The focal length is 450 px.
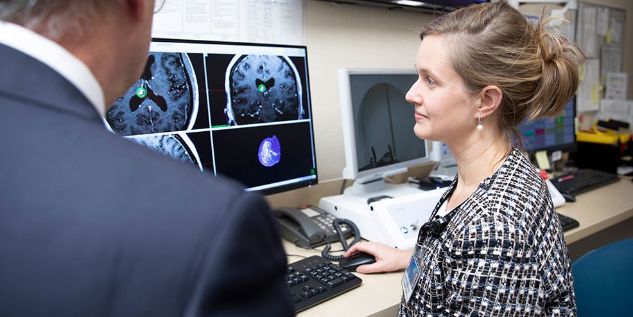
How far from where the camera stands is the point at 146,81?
120 centimetres

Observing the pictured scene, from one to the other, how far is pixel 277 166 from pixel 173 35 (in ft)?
1.86

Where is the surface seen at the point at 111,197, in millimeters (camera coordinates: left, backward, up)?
(182, -396, -35)

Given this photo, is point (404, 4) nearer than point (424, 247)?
No

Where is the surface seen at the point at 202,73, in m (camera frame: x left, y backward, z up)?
(0.33, -1.28, 0.24)

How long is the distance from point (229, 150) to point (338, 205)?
47 centimetres

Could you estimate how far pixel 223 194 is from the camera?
42 cm

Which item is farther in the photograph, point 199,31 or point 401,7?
point 401,7

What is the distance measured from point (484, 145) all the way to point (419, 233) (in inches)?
10.5

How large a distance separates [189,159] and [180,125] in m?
0.10

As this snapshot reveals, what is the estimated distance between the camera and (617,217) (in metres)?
1.76

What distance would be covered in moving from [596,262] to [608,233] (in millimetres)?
1700

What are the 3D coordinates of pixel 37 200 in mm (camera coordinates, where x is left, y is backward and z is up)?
(244, -391, -36)

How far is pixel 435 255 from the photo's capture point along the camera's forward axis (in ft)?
3.16

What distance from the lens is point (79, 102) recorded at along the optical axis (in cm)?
46

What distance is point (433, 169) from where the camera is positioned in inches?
82.0

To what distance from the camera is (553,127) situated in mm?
2414

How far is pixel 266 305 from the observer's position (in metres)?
0.45

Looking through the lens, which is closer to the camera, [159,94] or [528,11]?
[159,94]

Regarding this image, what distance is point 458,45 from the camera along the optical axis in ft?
3.46

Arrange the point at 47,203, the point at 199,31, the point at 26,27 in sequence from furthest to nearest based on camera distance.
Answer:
the point at 199,31 > the point at 26,27 > the point at 47,203

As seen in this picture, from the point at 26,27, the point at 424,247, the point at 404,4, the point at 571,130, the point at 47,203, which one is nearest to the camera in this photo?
the point at 47,203

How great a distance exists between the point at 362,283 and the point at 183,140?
0.63m
